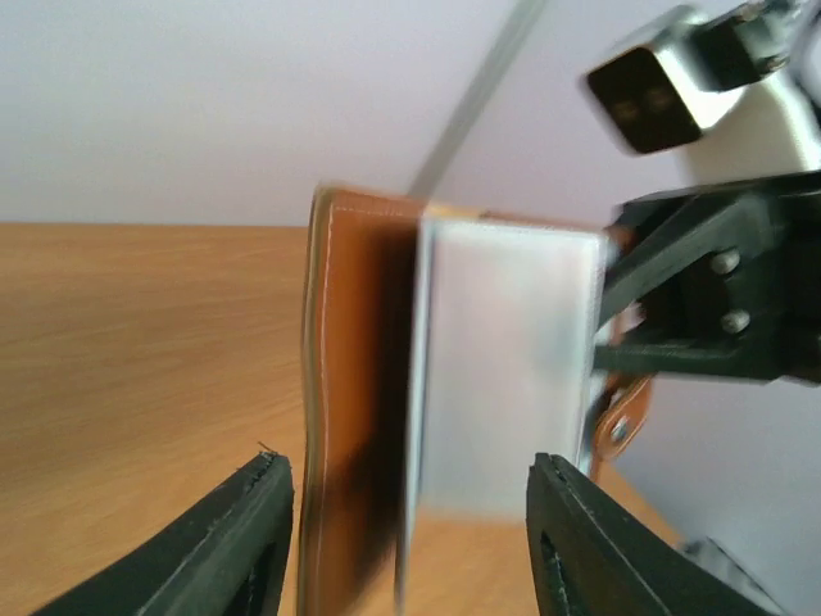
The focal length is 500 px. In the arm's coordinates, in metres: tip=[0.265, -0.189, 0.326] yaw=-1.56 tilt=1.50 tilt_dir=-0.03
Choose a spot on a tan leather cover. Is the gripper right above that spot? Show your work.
Tan leather cover: pixel (363, 234)
Where the gripper would land: (357, 547)
Offset right in the image ≈ -0.027 m
Offset up in the image ≈ 0.032 m
Image right, in the arm's axes = (cos(yaw), sin(yaw)) = (cos(-1.56), sin(-1.56)) = (0.011, -1.000)
Image up, in the arm's axes = (-sin(yaw), cos(yaw)) = (1.000, 0.011)
Move = offset right × image right + offset up × image up = -0.027 × (0.011, -1.000) + 0.032 × (1.000, 0.011) = (0.032, 0.027) m
Target = tip + move = (0.265, -0.189) + (0.032, 0.027) = (0.297, -0.162) m
Distance to move = √(0.032² + 0.027²) = 0.042 m
Lined up (within 0.02 m)? 0.042 ≥ 0.02, so no
